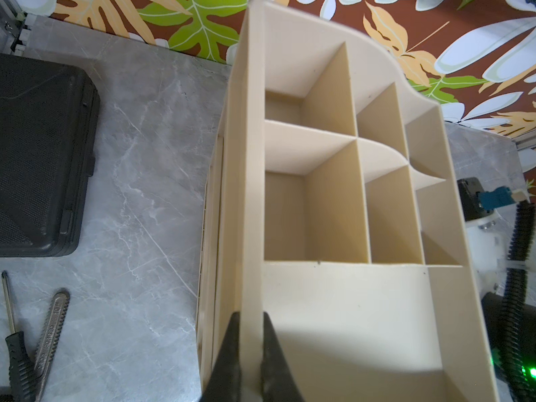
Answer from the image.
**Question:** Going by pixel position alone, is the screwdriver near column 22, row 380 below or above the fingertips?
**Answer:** Below.

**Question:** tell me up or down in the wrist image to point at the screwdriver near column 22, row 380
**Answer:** Down.

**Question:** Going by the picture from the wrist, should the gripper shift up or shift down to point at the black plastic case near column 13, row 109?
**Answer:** Up.

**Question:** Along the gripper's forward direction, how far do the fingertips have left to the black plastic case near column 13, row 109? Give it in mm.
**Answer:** Approx. 222 mm.

